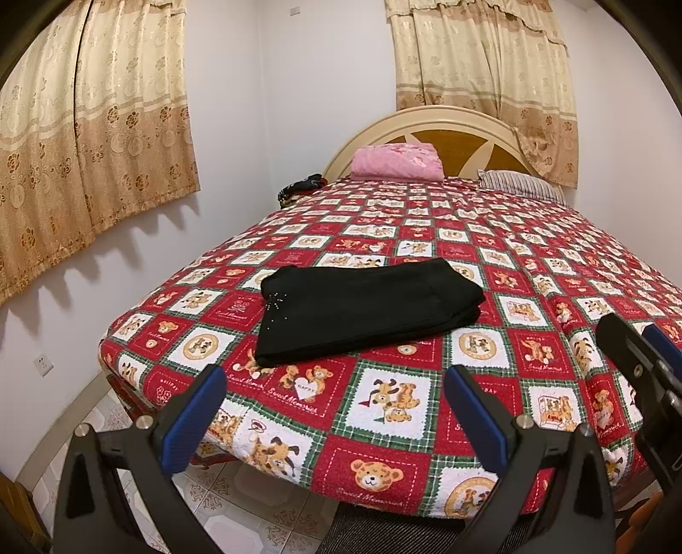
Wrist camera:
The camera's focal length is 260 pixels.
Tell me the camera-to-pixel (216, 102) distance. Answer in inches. approximately 52.2in
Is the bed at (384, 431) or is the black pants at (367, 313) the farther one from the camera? the black pants
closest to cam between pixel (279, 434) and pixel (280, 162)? pixel (279, 434)
